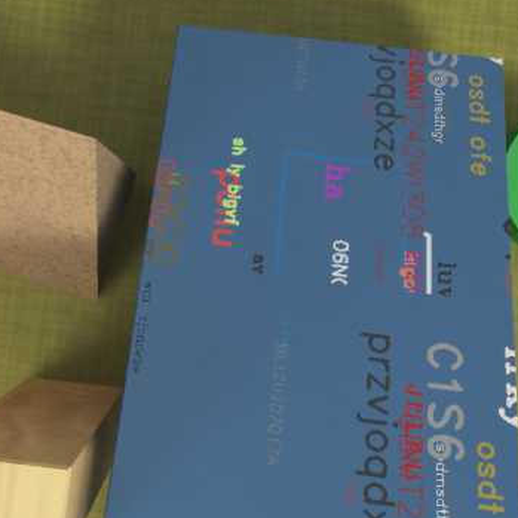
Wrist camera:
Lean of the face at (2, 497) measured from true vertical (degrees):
90
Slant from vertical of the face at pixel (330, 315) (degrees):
68
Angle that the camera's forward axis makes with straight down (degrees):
3
